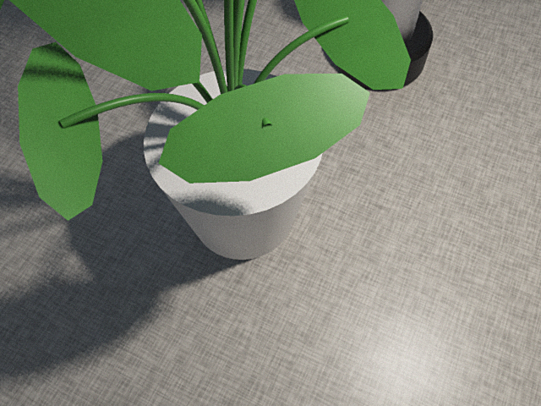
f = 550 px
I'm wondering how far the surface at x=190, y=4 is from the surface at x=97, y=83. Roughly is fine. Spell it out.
twenty-seven centimetres
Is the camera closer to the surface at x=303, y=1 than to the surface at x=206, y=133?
no
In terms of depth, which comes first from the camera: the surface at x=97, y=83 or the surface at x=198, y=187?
the surface at x=198, y=187
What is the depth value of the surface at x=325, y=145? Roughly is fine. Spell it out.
twenty-two centimetres
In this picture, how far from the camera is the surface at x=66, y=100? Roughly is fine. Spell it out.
twenty-four centimetres
